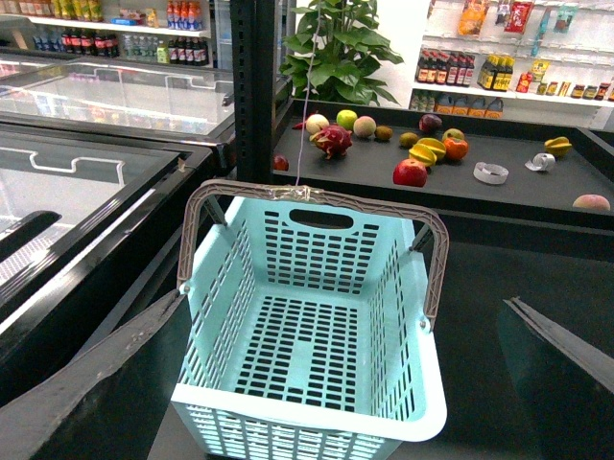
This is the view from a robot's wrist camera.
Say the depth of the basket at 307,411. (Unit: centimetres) I'd estimate 33.4 centimetres.
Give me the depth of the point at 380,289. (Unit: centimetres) Looks like 66.1 centimetres.
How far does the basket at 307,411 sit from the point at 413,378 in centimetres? They're about 12.7 centimetres apart.
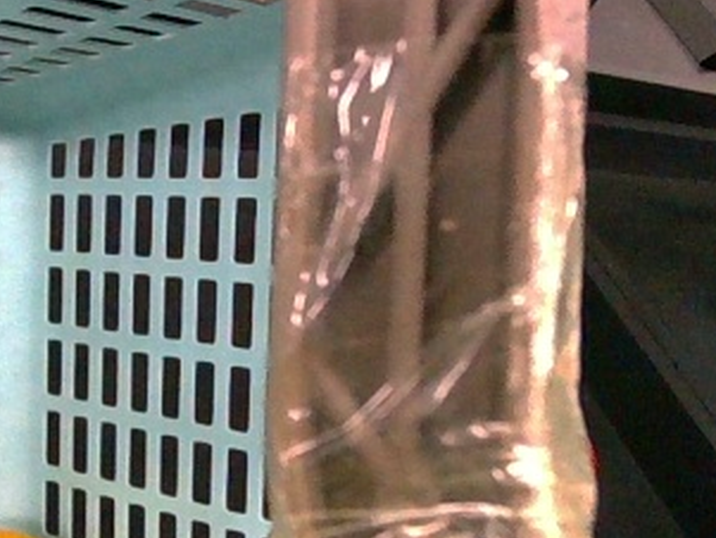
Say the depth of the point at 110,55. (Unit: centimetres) I'd estimate 27.8 centimetres.
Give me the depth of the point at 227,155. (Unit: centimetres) Looks like 29.9 centimetres.
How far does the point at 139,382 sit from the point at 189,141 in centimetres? They're about 9.0 centimetres apart.
